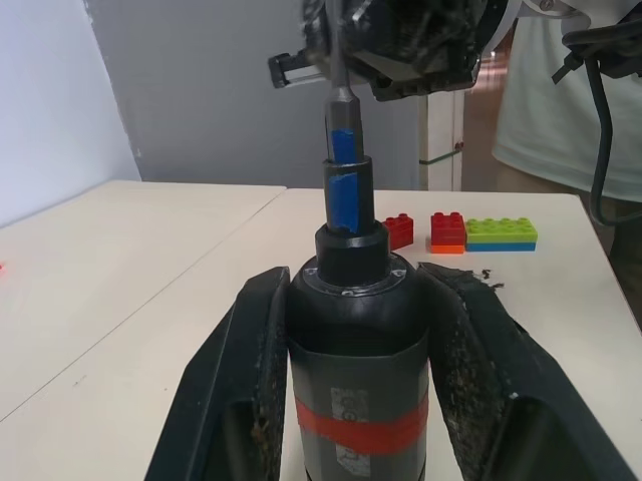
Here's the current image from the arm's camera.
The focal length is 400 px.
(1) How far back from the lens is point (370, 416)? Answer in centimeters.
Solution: 9
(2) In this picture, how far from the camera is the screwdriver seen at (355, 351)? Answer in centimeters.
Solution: 8
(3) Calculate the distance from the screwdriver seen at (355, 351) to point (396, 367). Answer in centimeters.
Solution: 1
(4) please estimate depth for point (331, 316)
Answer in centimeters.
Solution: 8
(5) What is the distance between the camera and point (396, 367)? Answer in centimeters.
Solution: 8
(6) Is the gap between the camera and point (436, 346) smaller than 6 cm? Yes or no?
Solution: no
